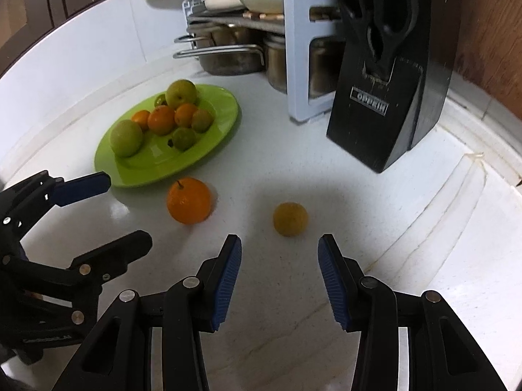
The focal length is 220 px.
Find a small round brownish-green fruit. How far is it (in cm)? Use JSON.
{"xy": [289, 217], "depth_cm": 16.9}
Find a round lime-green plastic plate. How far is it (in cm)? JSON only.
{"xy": [156, 161], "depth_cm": 24.1}
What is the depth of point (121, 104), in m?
0.381
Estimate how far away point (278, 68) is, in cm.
30.9
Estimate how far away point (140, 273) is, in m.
0.158
